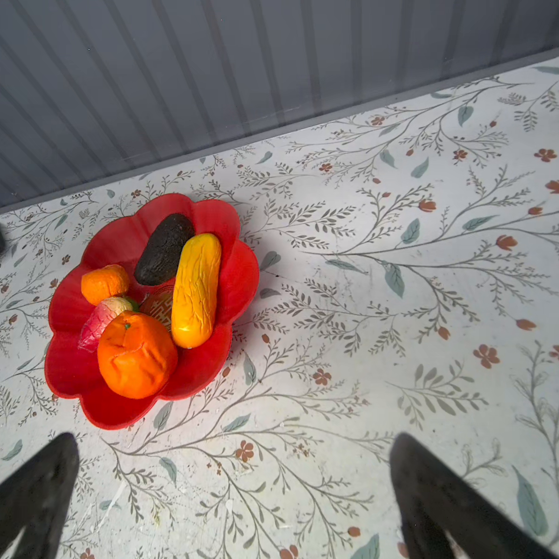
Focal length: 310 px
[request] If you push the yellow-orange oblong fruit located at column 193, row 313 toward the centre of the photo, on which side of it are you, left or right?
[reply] left
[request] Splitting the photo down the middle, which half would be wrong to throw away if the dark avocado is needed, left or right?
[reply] left
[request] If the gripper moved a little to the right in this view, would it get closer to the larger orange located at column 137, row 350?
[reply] no
